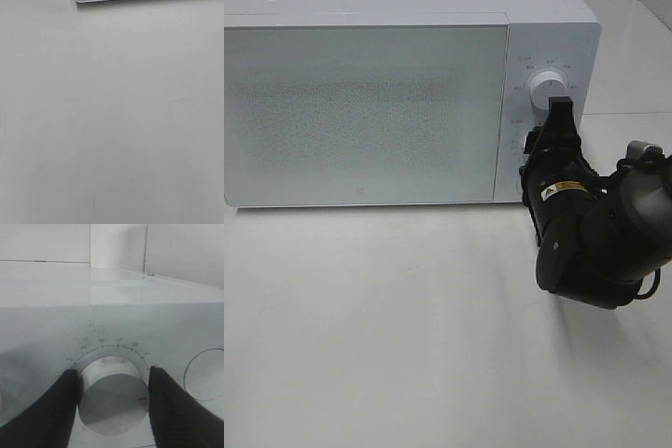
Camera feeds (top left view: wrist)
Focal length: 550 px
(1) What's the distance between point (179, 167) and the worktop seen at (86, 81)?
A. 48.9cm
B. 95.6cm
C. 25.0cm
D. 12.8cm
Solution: D.
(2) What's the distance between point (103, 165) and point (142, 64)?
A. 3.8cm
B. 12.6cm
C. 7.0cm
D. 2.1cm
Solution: B.
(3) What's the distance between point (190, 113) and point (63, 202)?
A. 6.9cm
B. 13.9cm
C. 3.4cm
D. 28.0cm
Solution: B.
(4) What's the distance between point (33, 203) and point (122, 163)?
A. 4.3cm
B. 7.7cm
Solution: B.
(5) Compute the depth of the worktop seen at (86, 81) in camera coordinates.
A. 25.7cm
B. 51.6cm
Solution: B.
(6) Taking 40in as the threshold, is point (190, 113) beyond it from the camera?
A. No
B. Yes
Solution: A.
